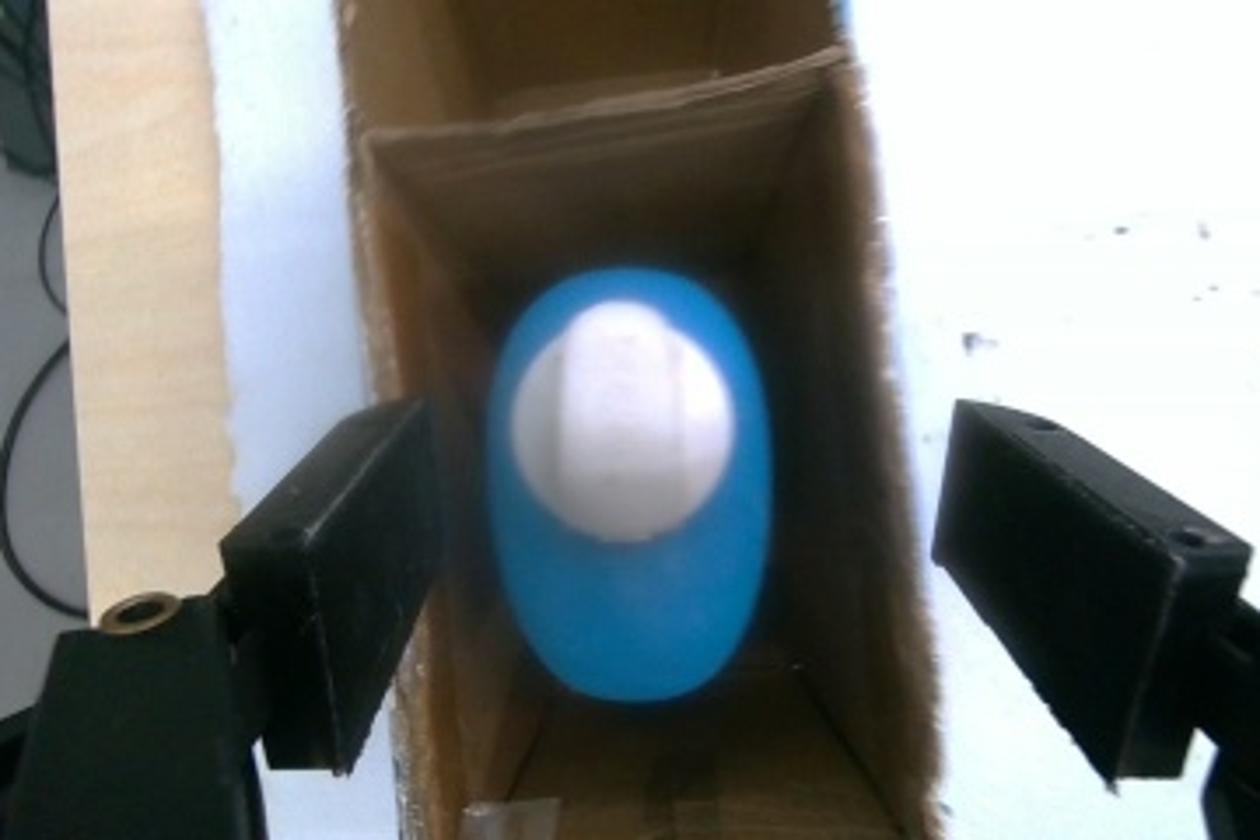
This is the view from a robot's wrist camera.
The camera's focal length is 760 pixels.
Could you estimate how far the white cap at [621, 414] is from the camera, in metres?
0.109 m.

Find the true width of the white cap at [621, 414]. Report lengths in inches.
1.3 in.

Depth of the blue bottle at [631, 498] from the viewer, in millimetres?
110 mm.

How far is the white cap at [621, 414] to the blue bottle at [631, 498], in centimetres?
1.2 cm.

